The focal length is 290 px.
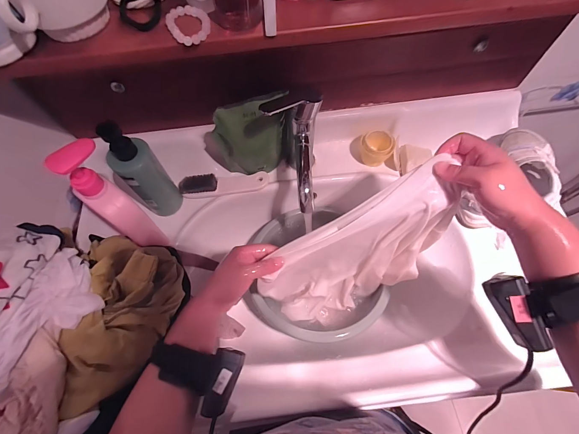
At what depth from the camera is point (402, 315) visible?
1.786ft

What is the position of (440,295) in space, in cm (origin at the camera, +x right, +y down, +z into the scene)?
(27.6, 14.4, 53.9)

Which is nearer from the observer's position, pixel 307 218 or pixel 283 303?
pixel 307 218

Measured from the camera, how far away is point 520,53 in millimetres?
456

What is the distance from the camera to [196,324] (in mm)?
347

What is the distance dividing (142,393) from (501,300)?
1.236ft

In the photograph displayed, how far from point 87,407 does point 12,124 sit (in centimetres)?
38.2

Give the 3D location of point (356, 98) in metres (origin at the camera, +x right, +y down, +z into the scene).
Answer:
(0.115, -0.205, 0.499)

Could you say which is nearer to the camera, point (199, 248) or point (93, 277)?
point (93, 277)

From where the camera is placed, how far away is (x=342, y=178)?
55.6cm

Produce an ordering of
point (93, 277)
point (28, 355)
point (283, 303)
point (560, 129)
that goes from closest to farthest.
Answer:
point (28, 355) → point (93, 277) → point (283, 303) → point (560, 129)

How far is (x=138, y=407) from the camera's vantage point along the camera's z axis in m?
0.30

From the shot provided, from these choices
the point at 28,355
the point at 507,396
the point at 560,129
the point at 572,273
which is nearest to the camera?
the point at 572,273

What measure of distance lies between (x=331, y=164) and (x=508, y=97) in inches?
12.91

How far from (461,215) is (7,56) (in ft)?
2.10

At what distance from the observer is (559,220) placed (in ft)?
0.89

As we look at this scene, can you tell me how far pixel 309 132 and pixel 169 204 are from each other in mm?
282

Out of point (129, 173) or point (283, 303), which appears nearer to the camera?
point (129, 173)

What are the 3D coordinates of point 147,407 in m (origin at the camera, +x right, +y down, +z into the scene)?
(-0.148, 0.199, 0.304)

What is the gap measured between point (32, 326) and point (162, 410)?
6.36 inches

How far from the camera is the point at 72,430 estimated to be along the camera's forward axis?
319 millimetres

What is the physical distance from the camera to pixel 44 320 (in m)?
0.32

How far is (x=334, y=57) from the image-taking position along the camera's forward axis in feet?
1.44
